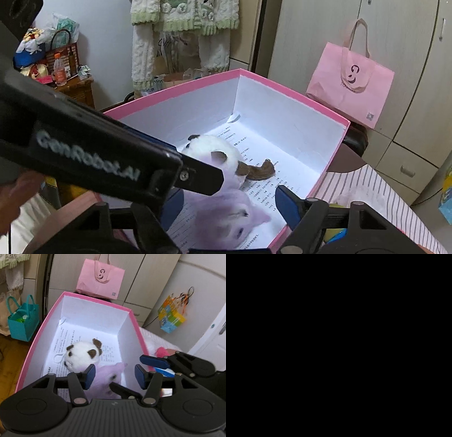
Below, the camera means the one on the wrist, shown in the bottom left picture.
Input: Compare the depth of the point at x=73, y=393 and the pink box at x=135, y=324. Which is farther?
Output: pink box at x=135, y=324
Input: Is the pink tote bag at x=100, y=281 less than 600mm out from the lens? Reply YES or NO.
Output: NO
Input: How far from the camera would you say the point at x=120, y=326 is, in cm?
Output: 37.9
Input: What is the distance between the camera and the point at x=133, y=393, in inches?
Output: 5.3
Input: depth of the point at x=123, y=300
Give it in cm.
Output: 105.5
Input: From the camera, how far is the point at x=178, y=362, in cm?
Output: 16.3
